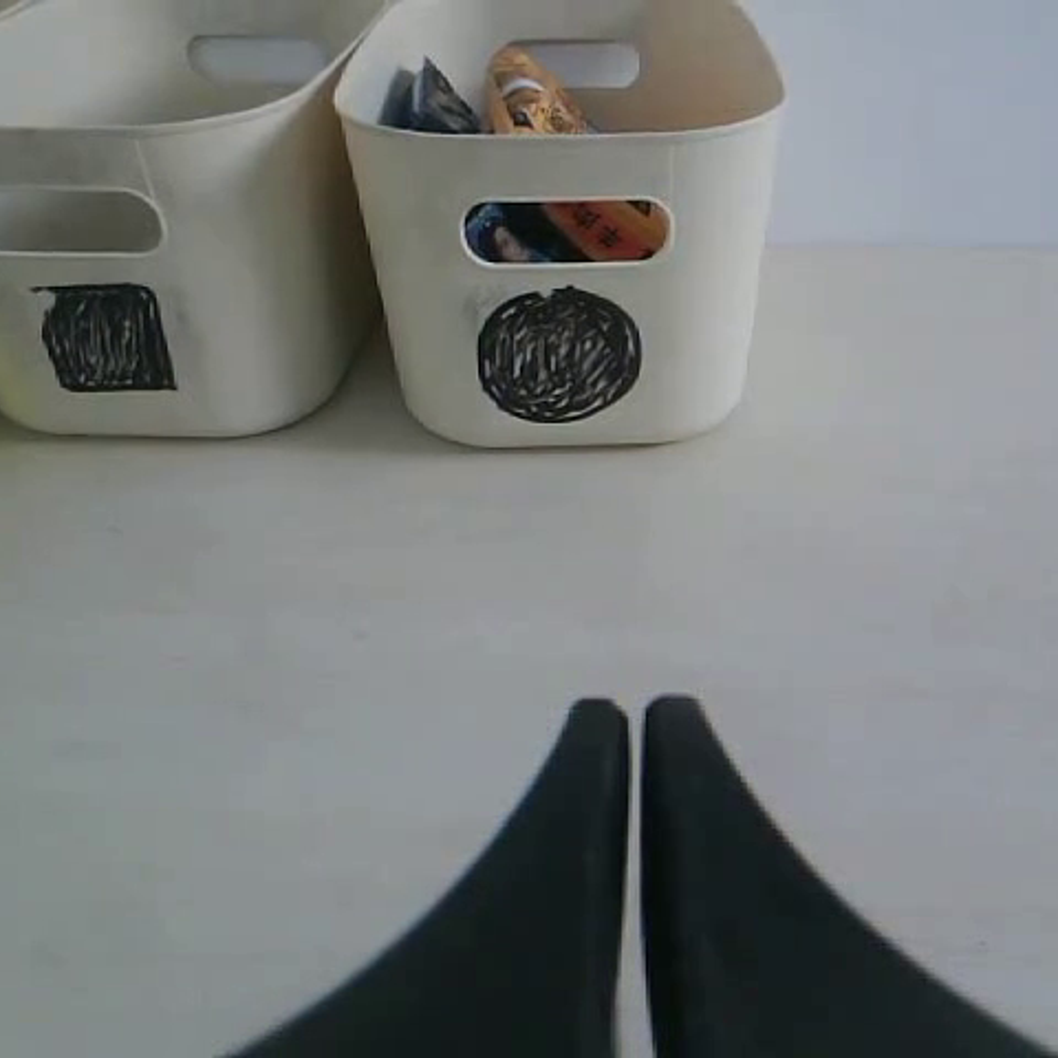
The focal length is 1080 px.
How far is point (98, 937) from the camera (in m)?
0.295
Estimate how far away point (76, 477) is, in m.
0.472
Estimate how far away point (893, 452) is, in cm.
48.5
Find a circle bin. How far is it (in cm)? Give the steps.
Location: (675, 309)
Edge pixels: (366, 224), (765, 224)
Size in the image = 765 - 366 = 399 px
Actual size: about 15.9 cm
Depth = focal length * actual size / size in the image = 1080 * 15.9 / 399 = 43.0 cm
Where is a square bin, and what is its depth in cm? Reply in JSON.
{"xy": [232, 333], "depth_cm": 45.7}
